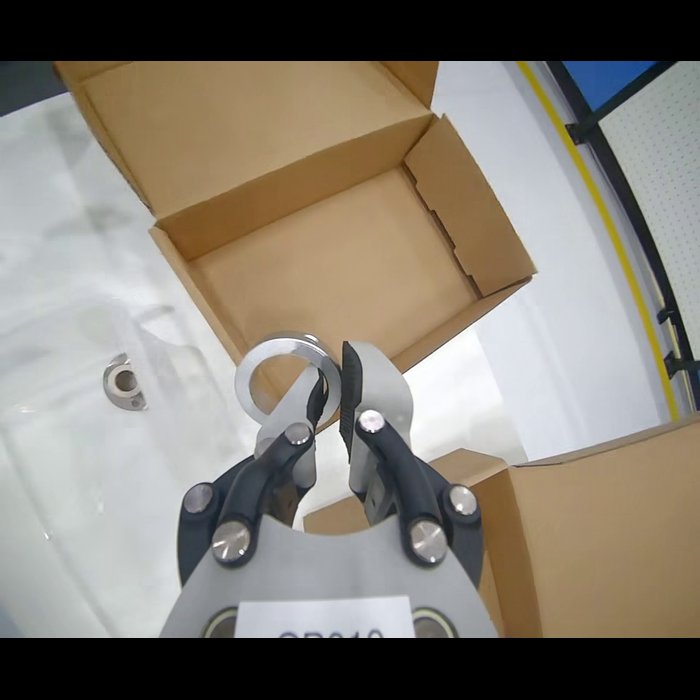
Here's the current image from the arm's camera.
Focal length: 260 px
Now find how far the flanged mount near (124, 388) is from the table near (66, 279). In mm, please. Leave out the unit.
123
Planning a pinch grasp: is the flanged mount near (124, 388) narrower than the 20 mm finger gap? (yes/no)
no
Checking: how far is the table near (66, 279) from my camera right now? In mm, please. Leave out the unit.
240
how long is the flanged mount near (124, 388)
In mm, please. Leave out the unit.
50
